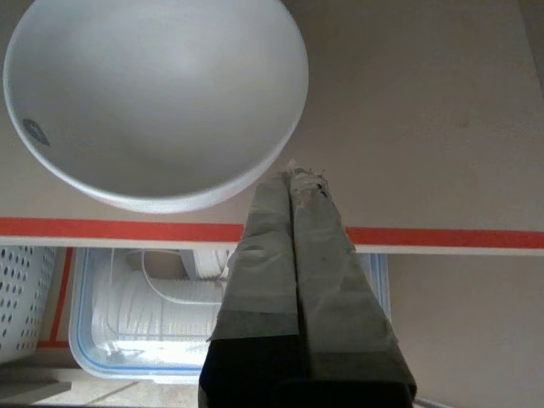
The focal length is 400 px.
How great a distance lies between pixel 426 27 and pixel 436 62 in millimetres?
26

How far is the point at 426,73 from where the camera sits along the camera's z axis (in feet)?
0.79

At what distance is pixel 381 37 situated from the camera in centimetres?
24.7

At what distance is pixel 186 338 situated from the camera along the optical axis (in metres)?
0.36

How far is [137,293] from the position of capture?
0.37 metres

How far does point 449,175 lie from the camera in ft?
0.72

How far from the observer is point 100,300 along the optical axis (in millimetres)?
363

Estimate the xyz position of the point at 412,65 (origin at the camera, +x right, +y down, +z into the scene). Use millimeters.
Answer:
(85, -84, 242)

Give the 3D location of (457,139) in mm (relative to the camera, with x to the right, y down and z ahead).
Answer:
(105, -37, 228)

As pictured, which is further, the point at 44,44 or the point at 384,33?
the point at 384,33

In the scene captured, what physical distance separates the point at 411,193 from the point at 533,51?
122 mm

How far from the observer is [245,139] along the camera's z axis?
192 millimetres

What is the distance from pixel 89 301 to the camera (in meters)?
0.36

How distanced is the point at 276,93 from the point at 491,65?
153 mm

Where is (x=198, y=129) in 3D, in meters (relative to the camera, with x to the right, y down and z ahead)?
(-0.038, -0.038, 0.203)

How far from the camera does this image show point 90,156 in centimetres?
16.6

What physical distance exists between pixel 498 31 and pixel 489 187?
0.11m

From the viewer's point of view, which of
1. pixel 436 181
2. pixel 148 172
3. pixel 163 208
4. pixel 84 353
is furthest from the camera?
pixel 84 353

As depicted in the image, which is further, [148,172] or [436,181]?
[436,181]

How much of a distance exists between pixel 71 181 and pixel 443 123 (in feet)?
0.65

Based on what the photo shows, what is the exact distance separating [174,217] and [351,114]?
0.12m

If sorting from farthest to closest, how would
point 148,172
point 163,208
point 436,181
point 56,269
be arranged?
point 56,269 > point 436,181 > point 148,172 > point 163,208

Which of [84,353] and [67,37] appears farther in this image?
[84,353]
